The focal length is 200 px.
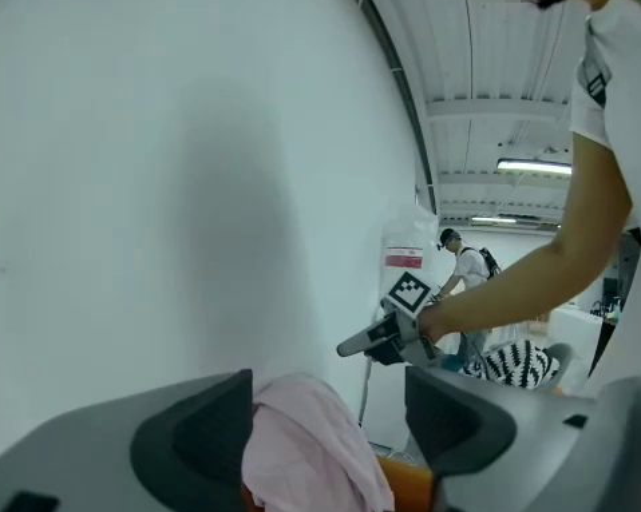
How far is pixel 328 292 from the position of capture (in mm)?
613

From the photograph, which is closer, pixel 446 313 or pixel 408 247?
pixel 446 313

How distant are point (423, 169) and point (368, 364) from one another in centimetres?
308.5

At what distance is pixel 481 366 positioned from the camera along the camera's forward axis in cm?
69.5

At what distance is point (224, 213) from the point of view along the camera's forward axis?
32.3cm

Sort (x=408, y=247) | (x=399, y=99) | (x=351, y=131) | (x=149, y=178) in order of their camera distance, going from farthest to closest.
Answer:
1. (x=399, y=99)
2. (x=408, y=247)
3. (x=351, y=131)
4. (x=149, y=178)

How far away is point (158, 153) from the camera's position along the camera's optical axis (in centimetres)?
22.6

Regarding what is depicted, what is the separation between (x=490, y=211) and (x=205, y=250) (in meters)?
5.85

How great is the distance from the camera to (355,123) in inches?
29.91

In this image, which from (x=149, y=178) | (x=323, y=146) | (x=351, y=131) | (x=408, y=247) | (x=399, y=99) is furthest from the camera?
(x=399, y=99)

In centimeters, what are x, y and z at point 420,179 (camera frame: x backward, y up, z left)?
(-301.3, 127.0, -162.7)

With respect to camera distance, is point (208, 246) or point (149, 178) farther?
point (208, 246)

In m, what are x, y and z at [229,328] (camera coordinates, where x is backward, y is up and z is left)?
(-0.331, -0.128, 0.164)

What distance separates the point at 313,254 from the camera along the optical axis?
21.42 inches

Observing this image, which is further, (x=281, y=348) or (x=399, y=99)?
(x=399, y=99)

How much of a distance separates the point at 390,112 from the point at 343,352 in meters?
1.59

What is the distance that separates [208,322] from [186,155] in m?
0.27

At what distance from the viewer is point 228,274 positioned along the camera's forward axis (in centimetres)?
33.3

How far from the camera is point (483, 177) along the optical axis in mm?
2808

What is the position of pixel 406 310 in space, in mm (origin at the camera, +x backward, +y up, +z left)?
(-292, -85, -134)

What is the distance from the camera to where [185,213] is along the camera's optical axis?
0.27m

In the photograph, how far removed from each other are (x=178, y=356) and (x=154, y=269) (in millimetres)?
136

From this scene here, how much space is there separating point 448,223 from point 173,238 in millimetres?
6571
